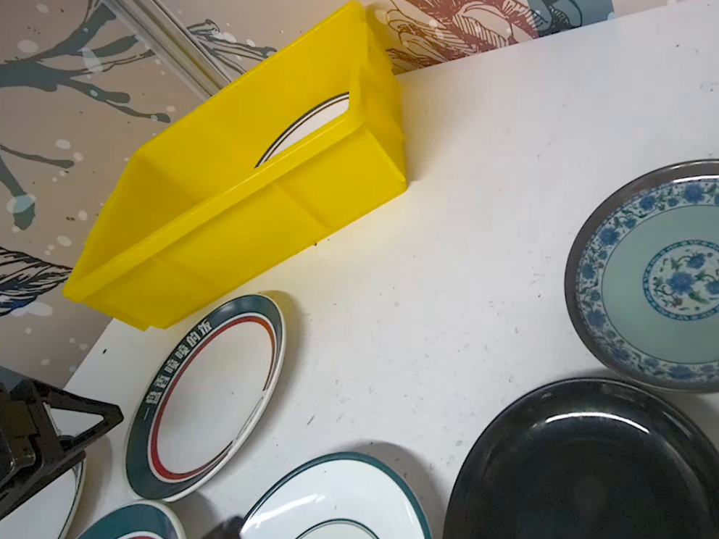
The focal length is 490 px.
Give the pixel coordinates of a glossy black round plate. (Use missing if it's out of view.)
(588,537)

The surface at (548,290) — depth?
32.1 centimetres

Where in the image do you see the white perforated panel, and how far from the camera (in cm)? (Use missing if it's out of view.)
missing

